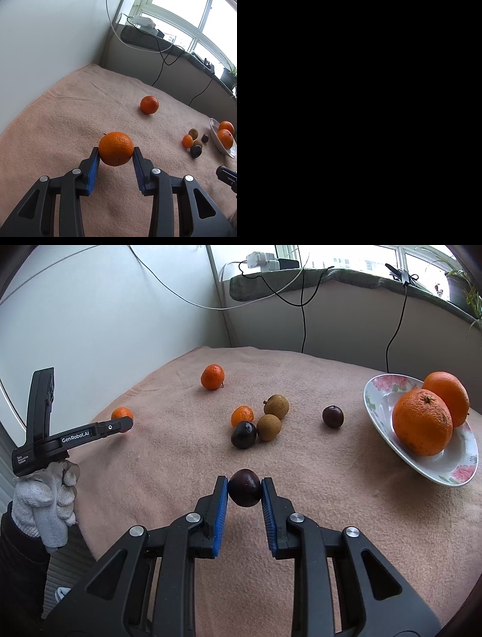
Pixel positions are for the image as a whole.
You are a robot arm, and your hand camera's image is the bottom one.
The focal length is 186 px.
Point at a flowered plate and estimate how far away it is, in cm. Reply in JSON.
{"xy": [380, 396], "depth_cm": 17.7}
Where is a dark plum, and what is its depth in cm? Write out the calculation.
Location: (244, 488)
Endpoints: (232, 475), (258, 501)
Apparent size = sqrt((258 - 232)^2 + (501 - 475)^2) = 37 px
True size ≈ 2.3 cm
Depth = focal length * true size / apparent size = 186 * 2.3 / 37 = 11.6 cm
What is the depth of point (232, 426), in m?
0.218
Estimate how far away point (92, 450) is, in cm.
23.8
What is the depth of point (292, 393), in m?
0.243
